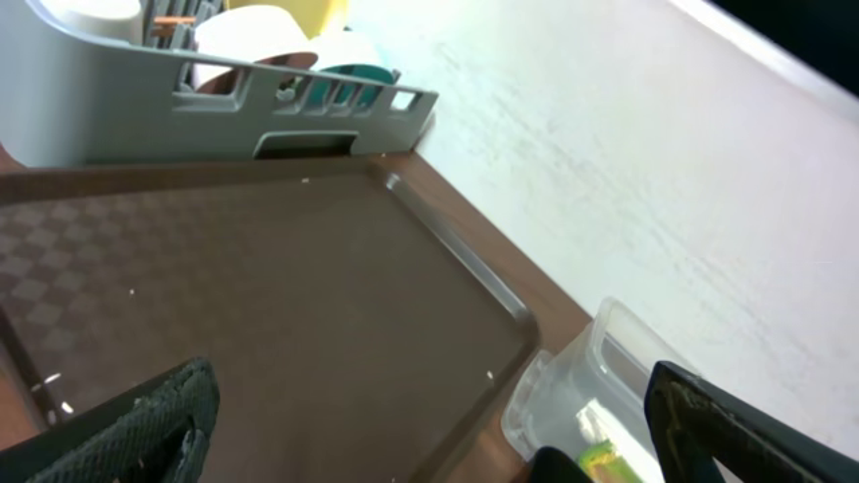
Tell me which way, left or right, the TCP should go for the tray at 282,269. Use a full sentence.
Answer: In this image, the tray at 282,269 sits on the gripper's left.
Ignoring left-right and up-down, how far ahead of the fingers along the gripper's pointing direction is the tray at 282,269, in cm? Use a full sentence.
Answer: Only counting the approach direction, the tray at 282,269 is forward of the fingertip plane by 22.5cm.
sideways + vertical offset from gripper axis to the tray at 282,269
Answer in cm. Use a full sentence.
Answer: The in-plane displacement from the gripper axis to the tray at 282,269 amounts to 11.3cm to the left and 9.0cm down.
